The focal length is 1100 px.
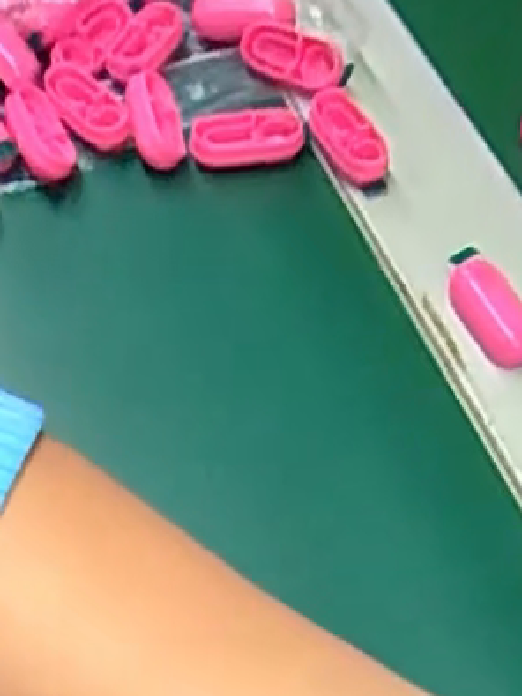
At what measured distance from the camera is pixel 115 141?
1.154ft

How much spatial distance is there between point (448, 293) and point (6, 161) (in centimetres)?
14.0

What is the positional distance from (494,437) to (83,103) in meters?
0.163

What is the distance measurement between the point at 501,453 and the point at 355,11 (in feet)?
0.552

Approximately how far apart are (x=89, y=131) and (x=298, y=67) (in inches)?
2.71

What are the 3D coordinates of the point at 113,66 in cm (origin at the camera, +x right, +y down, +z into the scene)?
(-4.7, -8.7, 36.7)

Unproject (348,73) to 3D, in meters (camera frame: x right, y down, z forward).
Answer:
(0.027, -0.084, 0.367)

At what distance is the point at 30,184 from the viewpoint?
34.3 cm

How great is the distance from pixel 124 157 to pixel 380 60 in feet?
0.295

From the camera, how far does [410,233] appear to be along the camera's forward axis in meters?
0.342

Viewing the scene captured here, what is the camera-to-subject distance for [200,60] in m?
0.380

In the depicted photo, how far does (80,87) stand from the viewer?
0.357 metres

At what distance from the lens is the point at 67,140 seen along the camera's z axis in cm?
34.2

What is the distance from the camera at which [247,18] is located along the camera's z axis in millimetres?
376

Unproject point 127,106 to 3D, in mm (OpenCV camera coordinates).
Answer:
(-40, -71, 347)

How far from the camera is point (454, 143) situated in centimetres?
35.5

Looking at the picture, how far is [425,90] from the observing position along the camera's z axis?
368 millimetres
